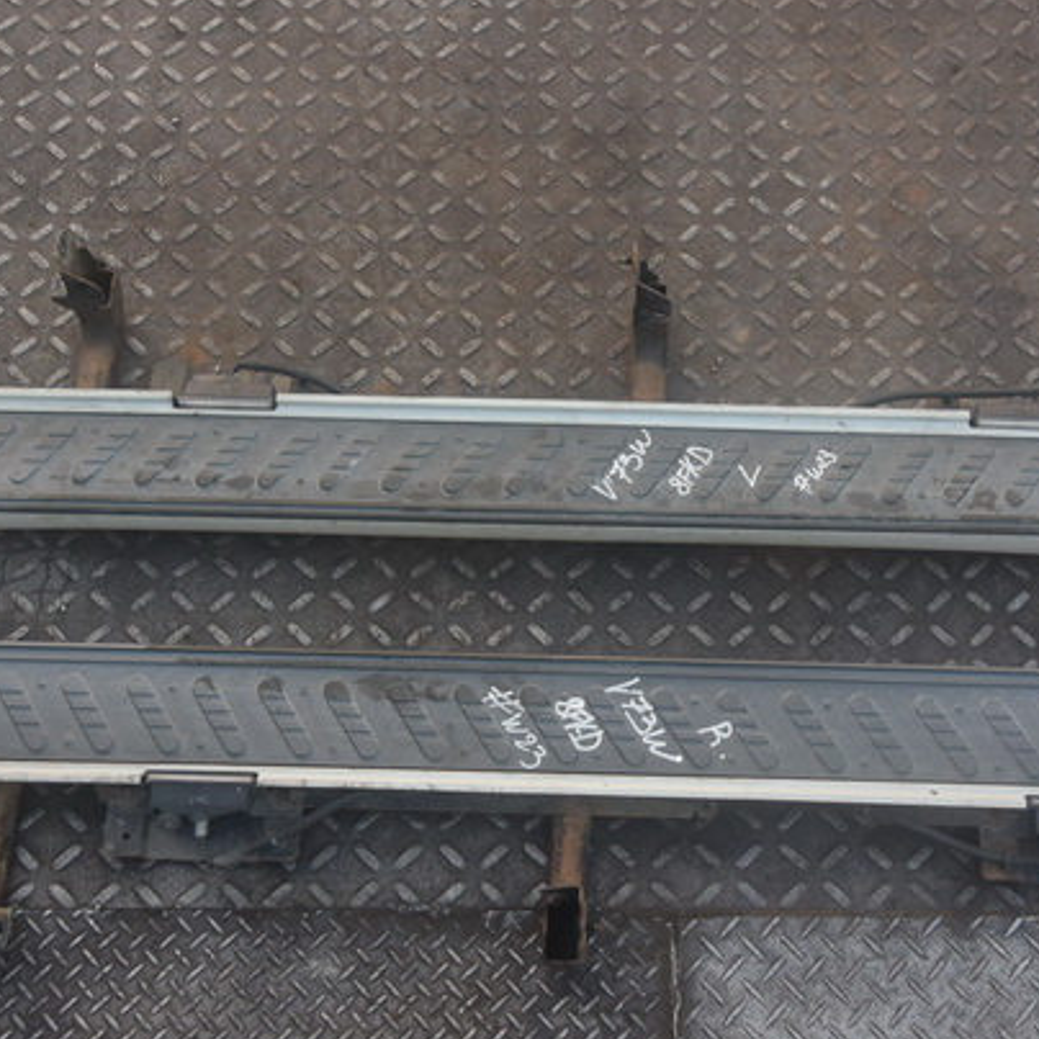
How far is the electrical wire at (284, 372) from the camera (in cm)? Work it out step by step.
Edges: (236, 363), (344, 391)
Real size ≈ 11.8 cm
Size in pixels = sqrt((344 - 236)^2 + (391 - 363)^2) = 112 px
Focal length ≈ 1660 px
Distance = focal length * real size / size in pixels = 1660 * 11.8 / 112 = 174.9 cm
